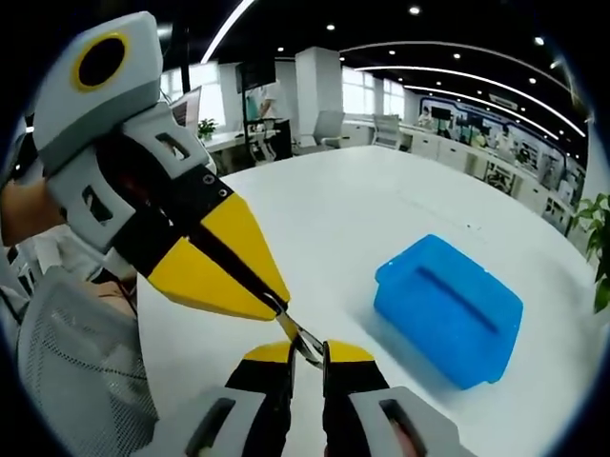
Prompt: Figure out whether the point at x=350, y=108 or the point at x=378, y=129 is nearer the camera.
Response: The point at x=378, y=129

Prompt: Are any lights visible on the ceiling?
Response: Yes, lights are visible on the ceiling.

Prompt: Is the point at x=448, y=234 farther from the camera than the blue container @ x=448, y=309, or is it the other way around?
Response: The point at x=448, y=234

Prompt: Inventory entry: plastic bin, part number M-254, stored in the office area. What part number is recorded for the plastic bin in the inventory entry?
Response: The recorded part number is M-254.

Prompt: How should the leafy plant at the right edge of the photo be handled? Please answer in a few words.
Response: Gently, without bending its leaves.

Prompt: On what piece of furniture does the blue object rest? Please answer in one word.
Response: Table

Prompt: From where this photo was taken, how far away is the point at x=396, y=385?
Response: Roughly 13.7 centimetres

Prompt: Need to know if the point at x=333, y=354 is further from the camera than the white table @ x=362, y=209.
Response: Nope

